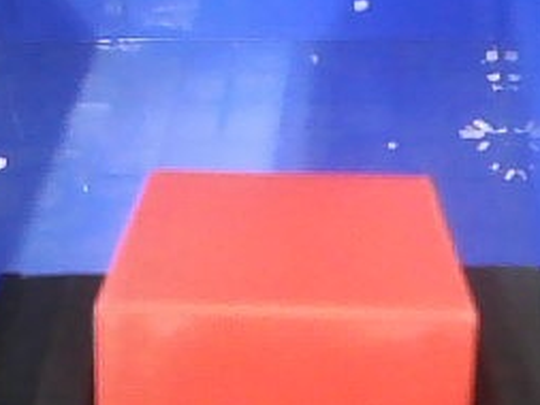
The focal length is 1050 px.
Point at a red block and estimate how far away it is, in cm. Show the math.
Location: (280, 371)
Opposite edges: (94, 386), (474, 386)
Size in pixels = 474 - 94 = 380 px
Actual size ≈ 3.4 cm
Distance = focal length · actual size / size in pixels = 1050 · 3.4 / 380 = 9.4 cm
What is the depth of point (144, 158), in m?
0.550
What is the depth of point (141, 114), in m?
0.578
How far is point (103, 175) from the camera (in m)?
0.542
